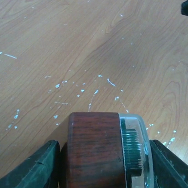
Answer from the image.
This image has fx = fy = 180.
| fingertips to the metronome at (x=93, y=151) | 0.7 inches |
